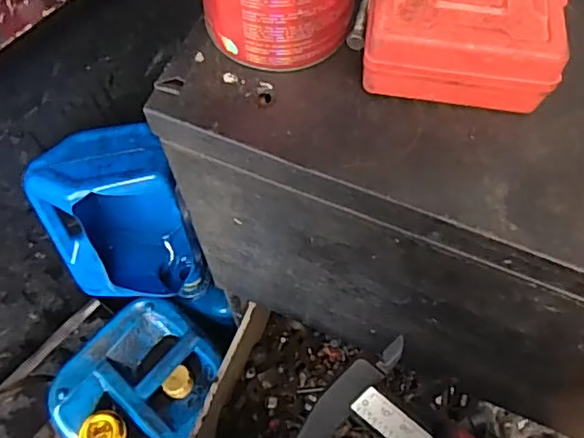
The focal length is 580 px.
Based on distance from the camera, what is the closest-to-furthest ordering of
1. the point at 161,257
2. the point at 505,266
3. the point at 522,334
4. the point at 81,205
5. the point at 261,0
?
the point at 261,0
the point at 505,266
the point at 522,334
the point at 81,205
the point at 161,257

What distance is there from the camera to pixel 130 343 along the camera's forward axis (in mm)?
1054

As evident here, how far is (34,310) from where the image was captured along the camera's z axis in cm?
111.6

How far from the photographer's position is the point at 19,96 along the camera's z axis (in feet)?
2.467

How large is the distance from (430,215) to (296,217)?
0.362 feet

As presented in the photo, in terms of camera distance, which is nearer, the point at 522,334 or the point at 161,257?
the point at 522,334

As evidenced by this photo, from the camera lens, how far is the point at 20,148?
2.688 feet

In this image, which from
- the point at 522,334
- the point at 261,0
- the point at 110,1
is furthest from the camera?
the point at 110,1

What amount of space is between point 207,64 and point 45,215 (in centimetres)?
60.5

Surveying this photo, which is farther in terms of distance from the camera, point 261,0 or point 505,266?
point 505,266

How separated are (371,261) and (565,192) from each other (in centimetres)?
14.2

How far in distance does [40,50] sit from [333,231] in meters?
0.513

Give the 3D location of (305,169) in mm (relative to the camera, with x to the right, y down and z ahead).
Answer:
(8, -30, 347)

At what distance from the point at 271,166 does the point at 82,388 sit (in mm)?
806

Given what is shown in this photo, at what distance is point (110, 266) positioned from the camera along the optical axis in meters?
1.049

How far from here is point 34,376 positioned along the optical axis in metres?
1.159

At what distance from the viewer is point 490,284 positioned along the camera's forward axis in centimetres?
38.0

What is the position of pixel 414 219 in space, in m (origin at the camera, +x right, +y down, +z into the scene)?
(0.072, -0.001, 0.346)

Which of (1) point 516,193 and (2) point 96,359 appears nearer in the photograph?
(1) point 516,193

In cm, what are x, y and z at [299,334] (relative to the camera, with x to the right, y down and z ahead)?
(1.2, 17.5, 91.0)

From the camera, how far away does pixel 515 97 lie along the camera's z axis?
0.345m

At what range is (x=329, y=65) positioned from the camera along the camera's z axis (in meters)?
0.379

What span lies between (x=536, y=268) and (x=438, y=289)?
0.308 feet
